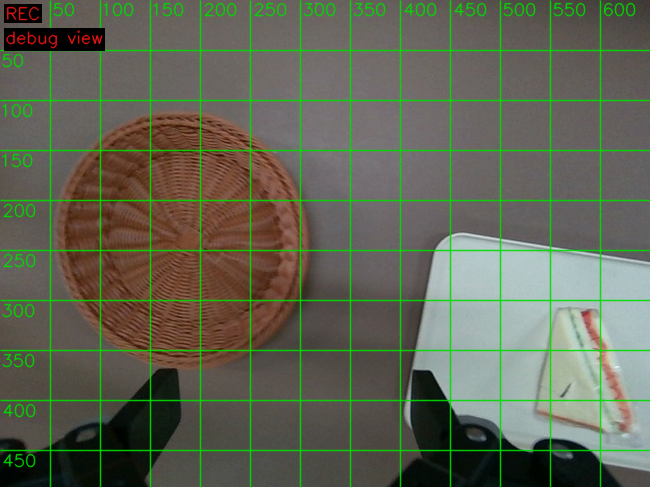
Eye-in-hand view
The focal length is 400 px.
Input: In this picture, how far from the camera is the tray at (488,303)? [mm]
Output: 495 millimeters
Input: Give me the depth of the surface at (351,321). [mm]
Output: 503 millimeters
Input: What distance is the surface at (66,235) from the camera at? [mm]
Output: 450 millimeters
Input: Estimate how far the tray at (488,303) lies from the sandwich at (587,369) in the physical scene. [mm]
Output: 155 millimeters
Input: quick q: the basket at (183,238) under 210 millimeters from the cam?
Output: no
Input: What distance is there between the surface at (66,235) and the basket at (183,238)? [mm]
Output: 128 millimeters
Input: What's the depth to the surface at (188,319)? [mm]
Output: 496 millimeters
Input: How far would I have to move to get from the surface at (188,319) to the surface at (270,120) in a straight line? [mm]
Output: 268 millimeters
